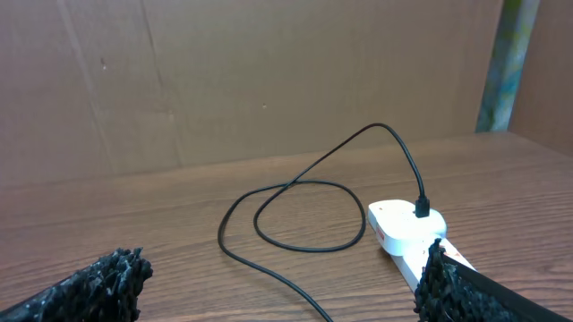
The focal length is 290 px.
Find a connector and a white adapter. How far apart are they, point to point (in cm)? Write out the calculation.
Connector: pixel (423, 202), depth ≈ 30.5 cm
White adapter: pixel (406, 233), depth ≈ 30.0 cm
Difference across the image ≈ 3.6 cm
Depth difference = 30.5 - 30.0 = 0.5 cm
Distance = √(difference across the image² + depth difference²) = √(3.6² + 0.5²) = 3.6 cm
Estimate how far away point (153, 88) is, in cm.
57.0
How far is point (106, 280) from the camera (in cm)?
7.6
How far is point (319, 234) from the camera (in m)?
0.391
